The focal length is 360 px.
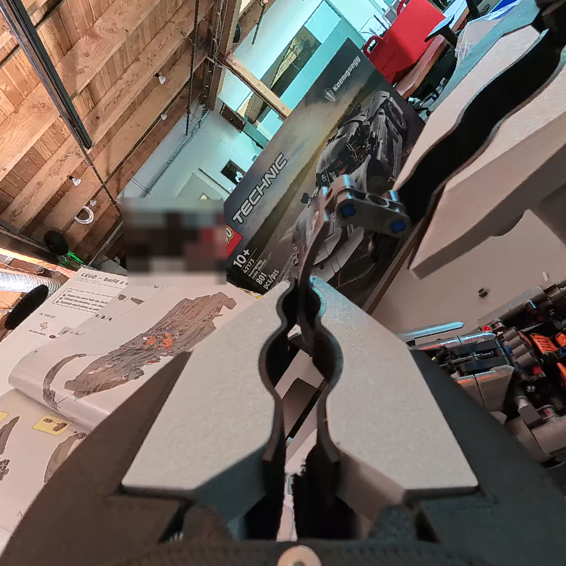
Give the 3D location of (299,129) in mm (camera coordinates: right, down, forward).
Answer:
(28, -217, 550)

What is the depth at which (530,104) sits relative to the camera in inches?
4.16

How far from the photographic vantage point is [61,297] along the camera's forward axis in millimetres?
515

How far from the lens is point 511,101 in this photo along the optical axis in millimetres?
132

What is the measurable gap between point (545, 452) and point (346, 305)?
0.506ft

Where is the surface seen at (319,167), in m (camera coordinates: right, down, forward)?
(0.059, -0.167, 0.558)

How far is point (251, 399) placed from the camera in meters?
0.079

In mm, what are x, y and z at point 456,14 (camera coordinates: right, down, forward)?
(998, -1500, 2172)

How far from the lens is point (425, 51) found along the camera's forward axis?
2399 mm

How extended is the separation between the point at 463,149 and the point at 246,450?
0.123 meters

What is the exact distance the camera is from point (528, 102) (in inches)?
4.20

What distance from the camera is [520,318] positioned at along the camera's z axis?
0.256 meters

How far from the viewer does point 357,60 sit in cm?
57.6

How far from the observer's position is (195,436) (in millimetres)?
70
